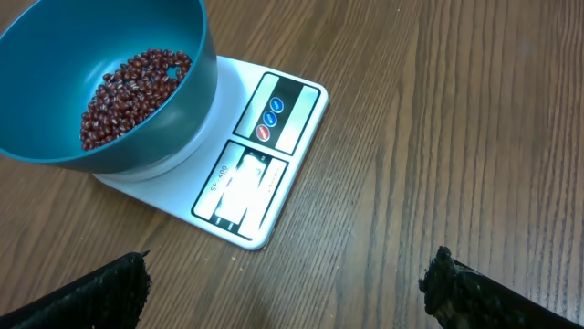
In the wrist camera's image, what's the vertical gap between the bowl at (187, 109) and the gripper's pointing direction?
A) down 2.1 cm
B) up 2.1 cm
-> B
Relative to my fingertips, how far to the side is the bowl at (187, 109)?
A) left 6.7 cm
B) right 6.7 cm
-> A
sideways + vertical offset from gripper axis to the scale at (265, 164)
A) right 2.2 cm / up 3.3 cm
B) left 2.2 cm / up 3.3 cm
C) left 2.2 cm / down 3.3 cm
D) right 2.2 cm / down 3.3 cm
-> C
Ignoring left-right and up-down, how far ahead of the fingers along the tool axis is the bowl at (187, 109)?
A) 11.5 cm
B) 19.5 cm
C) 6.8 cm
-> A
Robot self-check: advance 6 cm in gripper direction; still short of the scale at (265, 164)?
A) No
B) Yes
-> B
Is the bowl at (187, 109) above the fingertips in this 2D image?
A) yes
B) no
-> A
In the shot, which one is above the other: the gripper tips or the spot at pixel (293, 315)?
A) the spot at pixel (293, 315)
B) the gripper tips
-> B
